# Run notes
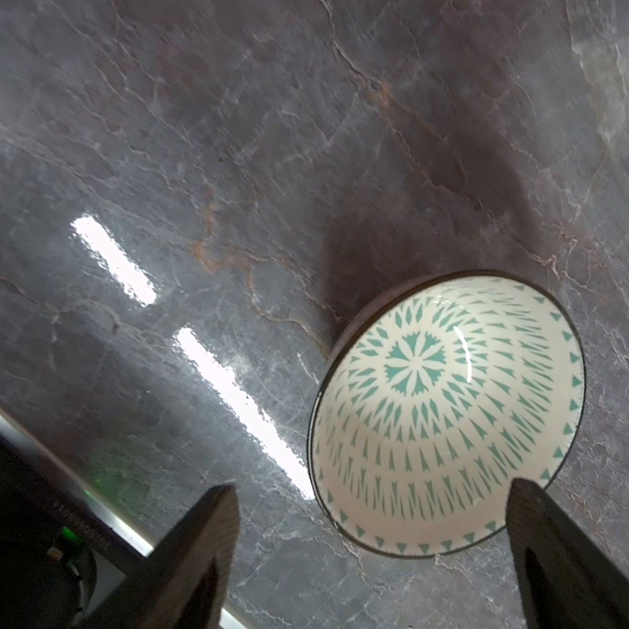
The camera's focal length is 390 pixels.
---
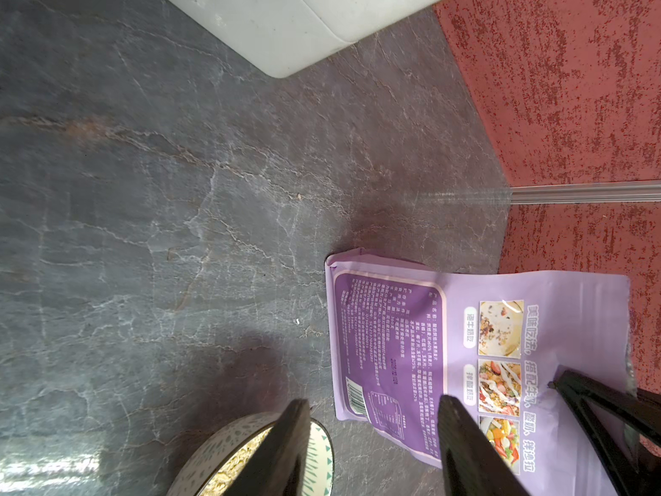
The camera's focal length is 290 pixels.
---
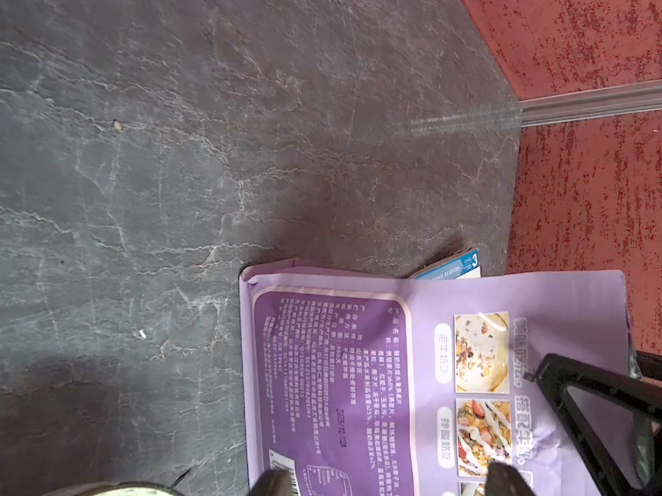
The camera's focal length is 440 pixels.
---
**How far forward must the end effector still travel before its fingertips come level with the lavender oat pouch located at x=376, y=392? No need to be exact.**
116 millimetres

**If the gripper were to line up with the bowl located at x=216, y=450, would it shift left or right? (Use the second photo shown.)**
left

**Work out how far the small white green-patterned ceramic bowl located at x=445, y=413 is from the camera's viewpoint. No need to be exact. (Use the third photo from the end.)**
206 millimetres

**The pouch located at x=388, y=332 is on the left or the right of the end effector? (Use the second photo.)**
right

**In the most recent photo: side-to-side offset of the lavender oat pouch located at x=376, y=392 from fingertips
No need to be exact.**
left by 6 millimetres

